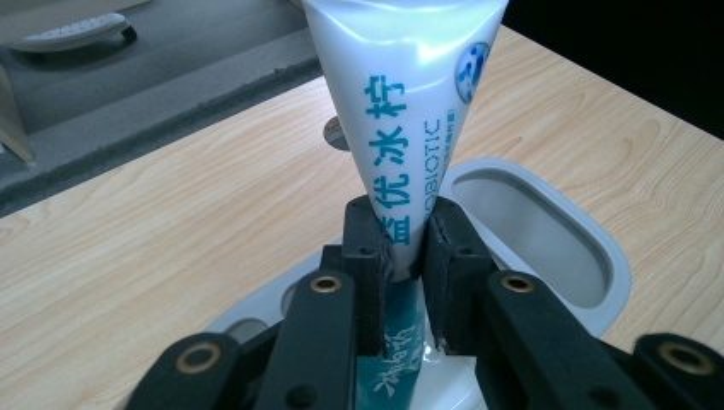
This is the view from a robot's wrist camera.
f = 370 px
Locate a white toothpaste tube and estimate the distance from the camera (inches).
x=410, y=111, 2.8 inches
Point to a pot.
No pot visible.
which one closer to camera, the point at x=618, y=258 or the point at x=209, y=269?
The point at x=618, y=258.
